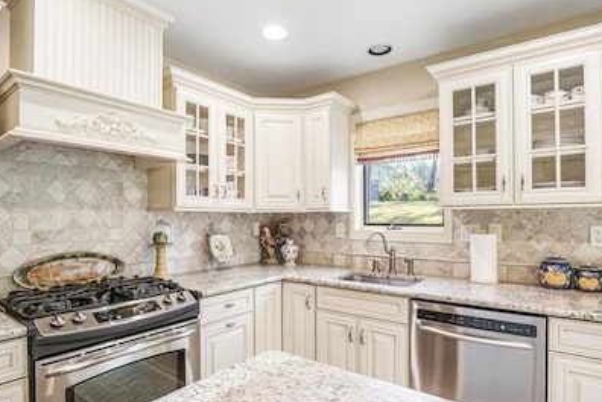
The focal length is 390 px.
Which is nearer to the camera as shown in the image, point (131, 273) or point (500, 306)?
point (500, 306)

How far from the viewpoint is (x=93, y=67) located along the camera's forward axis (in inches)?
81.1

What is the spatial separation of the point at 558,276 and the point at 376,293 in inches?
41.8

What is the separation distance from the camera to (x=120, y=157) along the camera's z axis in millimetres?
2577

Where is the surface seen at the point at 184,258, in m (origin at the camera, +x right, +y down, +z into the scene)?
(-0.91, 0.45, 2.96)

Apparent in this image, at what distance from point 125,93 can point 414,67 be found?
84.4 inches

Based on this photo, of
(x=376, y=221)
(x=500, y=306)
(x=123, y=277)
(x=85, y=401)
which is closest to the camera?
(x=85, y=401)

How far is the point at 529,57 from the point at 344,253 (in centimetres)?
191

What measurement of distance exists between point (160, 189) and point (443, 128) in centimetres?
195

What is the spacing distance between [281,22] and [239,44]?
0.44m

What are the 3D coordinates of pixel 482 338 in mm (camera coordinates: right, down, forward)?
(961, 740, 2097)

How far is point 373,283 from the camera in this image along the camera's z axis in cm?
276

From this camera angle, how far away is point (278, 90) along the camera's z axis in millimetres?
3868

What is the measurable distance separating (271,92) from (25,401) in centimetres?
315

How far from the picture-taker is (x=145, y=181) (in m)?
2.71

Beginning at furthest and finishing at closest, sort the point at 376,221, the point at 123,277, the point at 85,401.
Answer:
1. the point at 376,221
2. the point at 123,277
3. the point at 85,401

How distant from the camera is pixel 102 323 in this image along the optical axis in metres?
1.72

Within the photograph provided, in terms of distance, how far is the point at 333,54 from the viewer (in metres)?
3.02

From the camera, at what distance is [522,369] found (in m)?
1.99

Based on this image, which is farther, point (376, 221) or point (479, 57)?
point (376, 221)

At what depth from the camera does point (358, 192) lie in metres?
3.44

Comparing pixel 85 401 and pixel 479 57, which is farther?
pixel 479 57

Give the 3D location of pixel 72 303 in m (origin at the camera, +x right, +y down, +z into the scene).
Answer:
(-1.12, 0.50, 1.82)
